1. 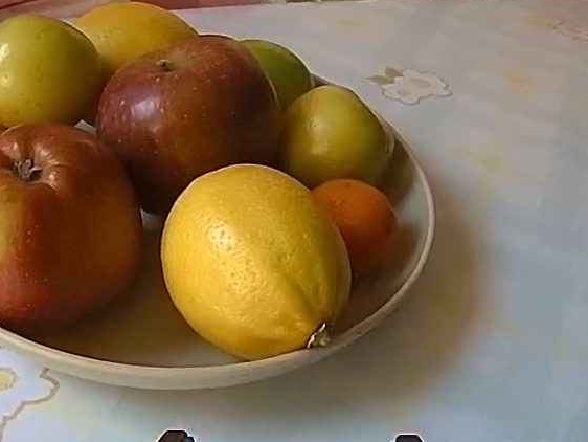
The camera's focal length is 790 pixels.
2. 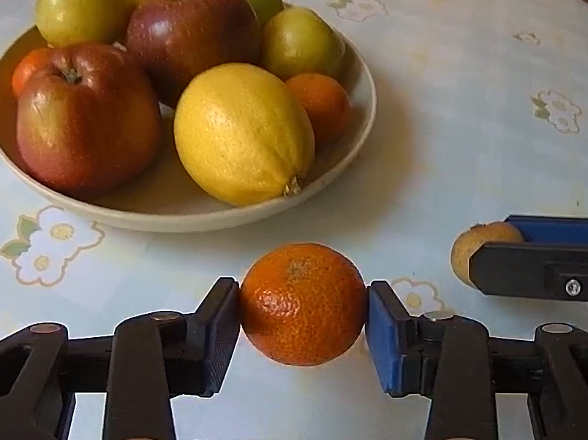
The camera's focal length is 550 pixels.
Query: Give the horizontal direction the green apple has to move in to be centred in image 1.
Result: Right.
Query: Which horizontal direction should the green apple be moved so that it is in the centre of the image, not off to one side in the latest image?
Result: Right.
